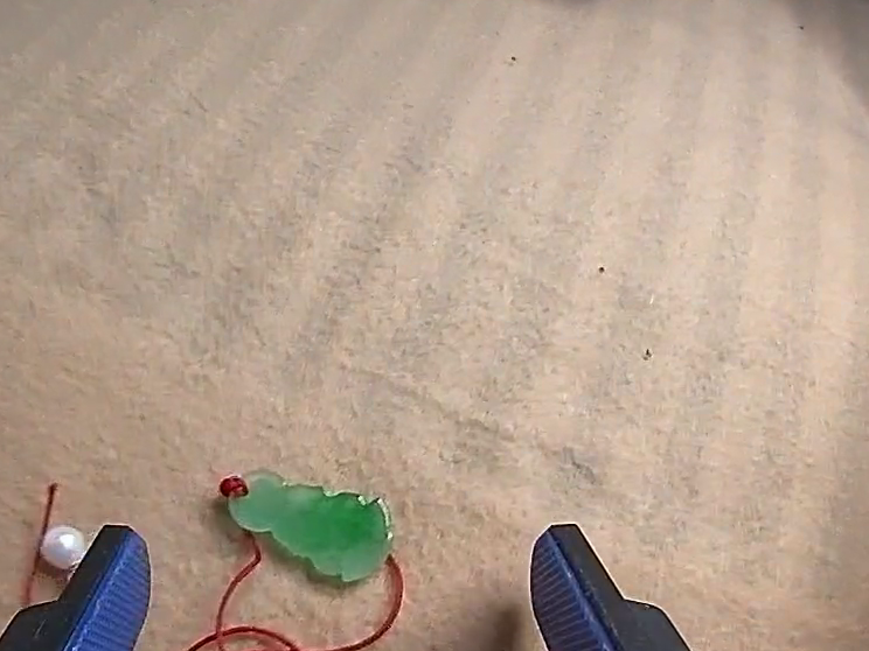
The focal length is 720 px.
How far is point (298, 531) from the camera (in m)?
0.133
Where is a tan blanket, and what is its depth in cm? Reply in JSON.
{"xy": [78, 176], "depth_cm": 18.2}
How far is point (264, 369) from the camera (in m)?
0.153
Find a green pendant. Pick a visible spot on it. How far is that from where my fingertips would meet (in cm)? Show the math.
Where the fingertips would meet: at (346, 548), depth ≈ 12.9 cm
Green pendant: at (339, 534), depth ≈ 13.2 cm
Forward = object depth − fingertip depth = 13.2 − 12.9 = 0.3 cm
Right of the fingertips ≈ -0.1 cm
Down from the fingertips ≈ -0.2 cm
Distance = √(forward² + right² + down²) = √(0.3² + (-0.1)² + (-0.2)²) = 0.4 cm
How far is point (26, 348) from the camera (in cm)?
15.8
